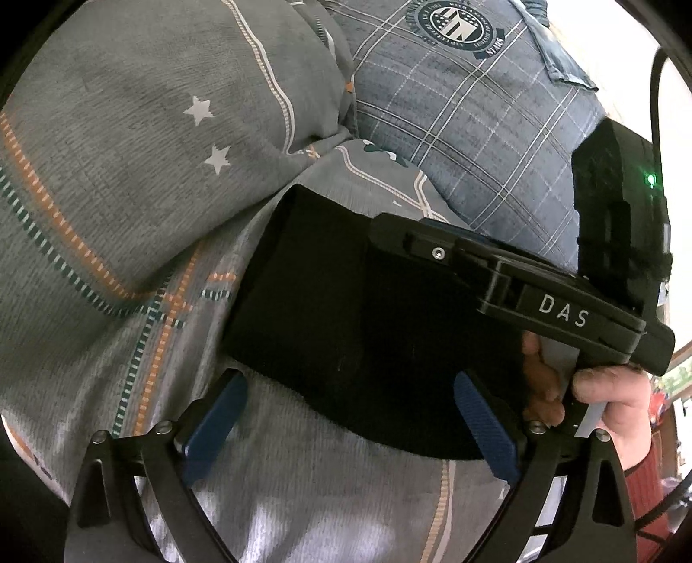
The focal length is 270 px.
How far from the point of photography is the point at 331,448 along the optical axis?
0.121 metres

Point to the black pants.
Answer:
(329, 311)

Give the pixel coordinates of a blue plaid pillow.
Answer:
[453,99]

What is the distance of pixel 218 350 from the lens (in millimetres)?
115

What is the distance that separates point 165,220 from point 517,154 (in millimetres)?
484

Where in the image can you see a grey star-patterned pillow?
(152,108)

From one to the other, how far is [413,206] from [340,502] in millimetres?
297

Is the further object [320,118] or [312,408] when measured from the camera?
[320,118]

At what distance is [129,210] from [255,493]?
0.431ft

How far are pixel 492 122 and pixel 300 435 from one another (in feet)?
1.558

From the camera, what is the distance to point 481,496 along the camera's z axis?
14.9 cm

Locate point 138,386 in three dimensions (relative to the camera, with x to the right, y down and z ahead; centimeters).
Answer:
(-9.1, 3.9, 8.3)

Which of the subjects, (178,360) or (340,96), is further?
(340,96)

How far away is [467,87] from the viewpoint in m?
0.291

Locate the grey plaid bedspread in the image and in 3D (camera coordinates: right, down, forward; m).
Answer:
[129,242], at (-0.087, -0.021, 0.077)

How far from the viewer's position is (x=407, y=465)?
0.136m

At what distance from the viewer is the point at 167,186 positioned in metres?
0.090

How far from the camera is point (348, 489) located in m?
0.113

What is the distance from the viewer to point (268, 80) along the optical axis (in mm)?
156

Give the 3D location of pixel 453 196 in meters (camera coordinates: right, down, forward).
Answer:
(0.171, -0.164, 0.402)
